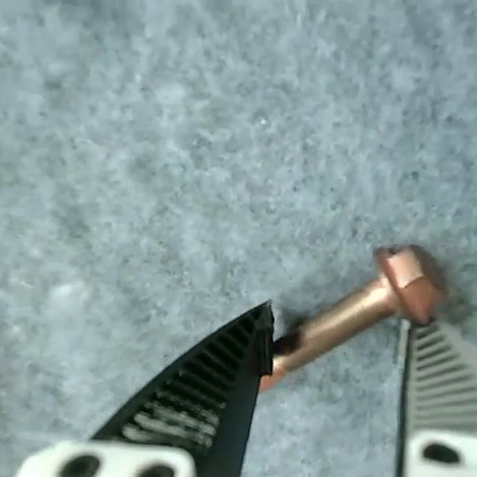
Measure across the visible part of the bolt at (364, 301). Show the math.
True span ~ 4.5 cm
Opposite edges: (278, 338), (438, 271)
Span in the image = sqrt((438 - 278)**2 + (338 - 271)**2) = 173 px
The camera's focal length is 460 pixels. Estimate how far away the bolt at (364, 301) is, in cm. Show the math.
Distance = focal length * true span / span in the image = 460 * 4.5 / 173 = 12.0 cm
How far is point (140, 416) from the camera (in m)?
0.087
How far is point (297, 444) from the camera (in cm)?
14.3
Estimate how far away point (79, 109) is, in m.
0.107
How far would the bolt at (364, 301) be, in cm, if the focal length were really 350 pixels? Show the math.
Distance = focal length * true span / span in the image = 350 * 4.5 / 173 = 9.1 cm
